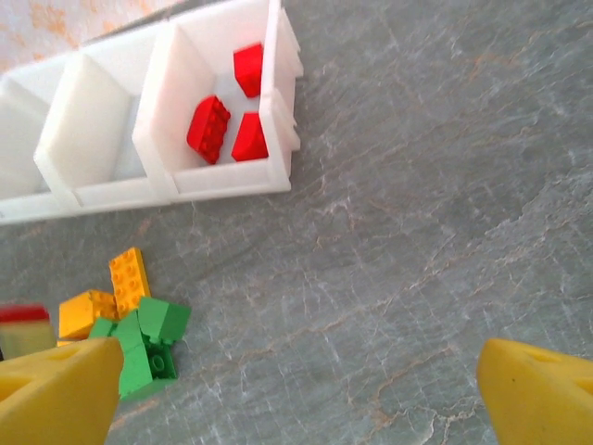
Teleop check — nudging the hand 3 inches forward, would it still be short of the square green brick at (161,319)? yes
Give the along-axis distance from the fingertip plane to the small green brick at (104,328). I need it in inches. 6.6 inches
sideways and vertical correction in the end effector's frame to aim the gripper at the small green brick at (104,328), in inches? left: 6.6 inches, down: 5.8 inches
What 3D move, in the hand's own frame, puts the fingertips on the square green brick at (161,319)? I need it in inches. left: 4.4 inches, down: 5.1 inches, forward: 6.3 inches
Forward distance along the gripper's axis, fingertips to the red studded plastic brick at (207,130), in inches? 11.2 inches
